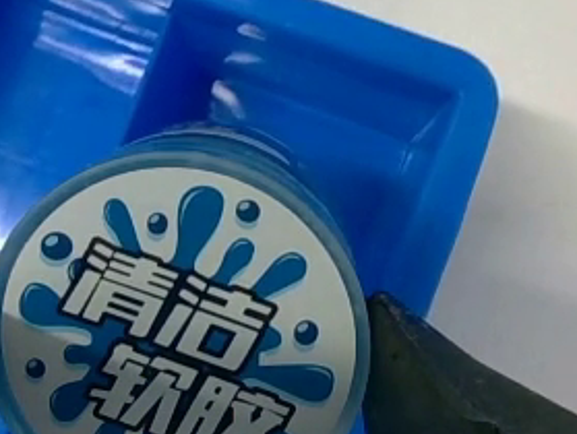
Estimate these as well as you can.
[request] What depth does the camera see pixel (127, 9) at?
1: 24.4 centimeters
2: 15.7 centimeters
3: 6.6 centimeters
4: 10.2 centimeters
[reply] 1
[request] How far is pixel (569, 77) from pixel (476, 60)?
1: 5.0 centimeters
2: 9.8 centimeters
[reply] 2
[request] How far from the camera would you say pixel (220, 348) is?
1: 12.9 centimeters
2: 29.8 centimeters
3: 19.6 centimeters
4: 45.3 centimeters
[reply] 1
